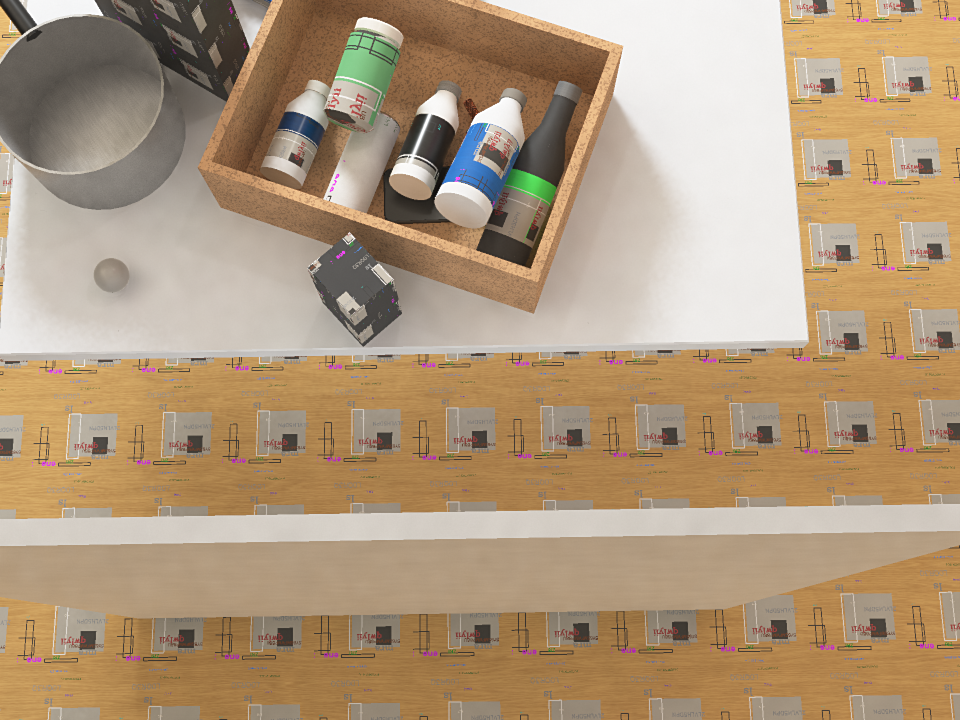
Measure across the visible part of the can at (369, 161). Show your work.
Physical size ≈ 5.2 cm
Opposite edges: (343, 151), (384, 168)
Size in the image = √((384 − 343)² + (168 − 151)²) = 44 px
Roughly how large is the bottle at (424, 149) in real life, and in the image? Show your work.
Physical size ≈ 15.3 cm
Opposite edges: (406, 196), (452, 82)
Size in the image = √((452 − 406)² + (196 − 82)²) = 123 px
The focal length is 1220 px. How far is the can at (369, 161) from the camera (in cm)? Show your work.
Depth = focal length × physical size ÷ size in the image = 1220 × 5.2 ÷ 44 = 144.2 cm
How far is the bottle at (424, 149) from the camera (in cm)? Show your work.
Depth = focal length × physical size ÷ size in the image = 1220 × 15.3 ÷ 123 = 151.8 cm
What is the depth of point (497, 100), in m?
1.51
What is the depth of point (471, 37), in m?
1.47
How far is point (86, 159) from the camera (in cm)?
149.0
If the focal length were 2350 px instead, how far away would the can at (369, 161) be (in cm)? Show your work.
Depth = focal length × physical size ÷ size in the image = 2350 × 5.2 ÷ 44 = 277.7 cm
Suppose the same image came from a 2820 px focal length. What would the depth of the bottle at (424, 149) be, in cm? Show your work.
Depth = focal length × physical size ÷ size in the image = 2820 × 15.3 ÷ 123 = 350.8 cm
